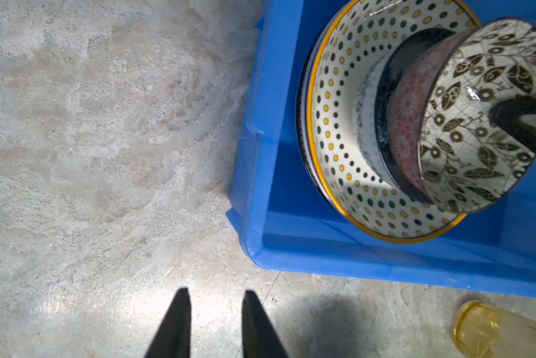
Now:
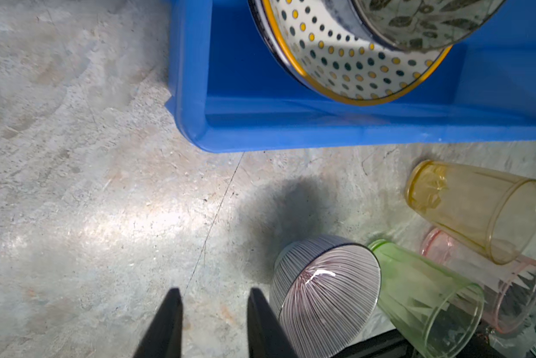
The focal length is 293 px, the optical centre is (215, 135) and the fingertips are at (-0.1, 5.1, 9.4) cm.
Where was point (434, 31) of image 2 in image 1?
[462, 195]
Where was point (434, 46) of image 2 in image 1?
[465, 210]
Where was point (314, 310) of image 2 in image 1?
out of view
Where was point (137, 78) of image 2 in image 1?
[207, 188]
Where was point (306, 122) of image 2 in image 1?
[344, 254]
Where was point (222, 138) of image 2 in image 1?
[274, 258]
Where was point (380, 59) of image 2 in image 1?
[411, 201]
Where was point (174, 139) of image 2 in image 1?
[228, 241]
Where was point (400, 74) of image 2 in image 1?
[430, 217]
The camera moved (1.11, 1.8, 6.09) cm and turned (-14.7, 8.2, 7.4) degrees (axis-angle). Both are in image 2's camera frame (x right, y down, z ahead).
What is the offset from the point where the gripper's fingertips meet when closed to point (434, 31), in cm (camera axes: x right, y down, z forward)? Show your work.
In image 1: (462, 195)
Lens distortion: small, but non-square pixels can throw off triangulation
Estimated depth ≈ 16.8 cm
Right of the camera ≈ 12.6 cm
Down from the camera ≈ -5.6 cm
From the fingertips = (right, down, depth) − fingertips = (12.6, -5.6, 16.8) − (-0.1, 5.1, 9.4) = (12.7, -10.7, 7.4) cm
Between the fingers? no
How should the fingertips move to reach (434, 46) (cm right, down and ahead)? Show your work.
In image 1: (465, 210)
Lens distortion: small, but non-square pixels can throw off triangulation
Estimated depth ≈ 16.2 cm
Right of the camera ≈ 12.2 cm
Down from the camera ≈ -4.6 cm
From the fingertips = (right, down, depth) − fingertips = (12.2, -4.6, 16.2) − (-0.1, 5.1, 9.4) = (12.3, -9.7, 6.8) cm
Between the fingers? no
